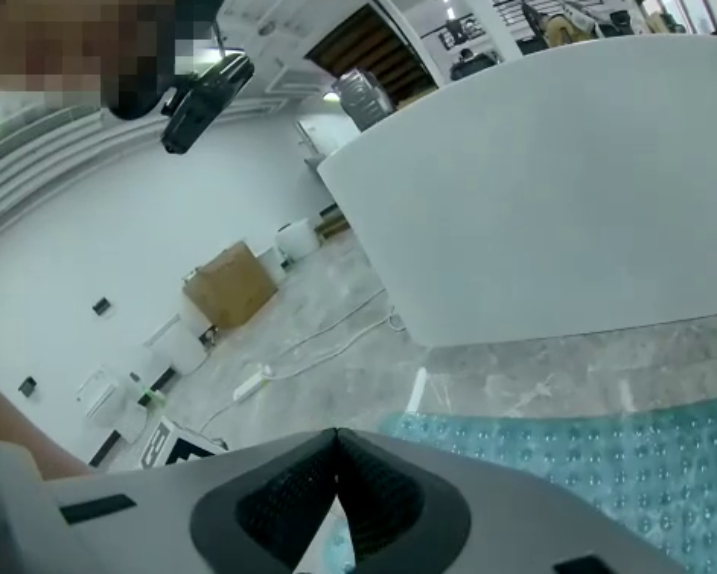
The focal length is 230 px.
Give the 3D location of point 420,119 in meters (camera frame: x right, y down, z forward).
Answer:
(0.111, -0.294, 0.362)

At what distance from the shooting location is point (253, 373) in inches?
42.39

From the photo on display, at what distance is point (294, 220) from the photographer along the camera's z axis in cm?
386.4

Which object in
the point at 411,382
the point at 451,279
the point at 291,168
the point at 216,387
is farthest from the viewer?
the point at 291,168

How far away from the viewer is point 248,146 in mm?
3360

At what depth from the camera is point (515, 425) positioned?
353 millimetres

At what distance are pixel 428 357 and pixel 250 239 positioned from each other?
3.19 meters

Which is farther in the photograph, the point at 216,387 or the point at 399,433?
the point at 216,387

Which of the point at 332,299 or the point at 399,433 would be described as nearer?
the point at 399,433

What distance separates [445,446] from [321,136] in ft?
19.66

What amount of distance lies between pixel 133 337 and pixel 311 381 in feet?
7.84

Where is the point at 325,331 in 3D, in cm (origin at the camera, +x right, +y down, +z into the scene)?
(-16.0, 21.0, 107.6)

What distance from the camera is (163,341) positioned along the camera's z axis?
1.49m

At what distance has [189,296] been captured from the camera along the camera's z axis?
2.27 m

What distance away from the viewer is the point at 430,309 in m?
0.59

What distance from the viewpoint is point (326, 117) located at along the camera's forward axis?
204.99 inches

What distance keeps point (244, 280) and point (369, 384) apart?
6.189ft

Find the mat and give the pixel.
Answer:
(644, 460)
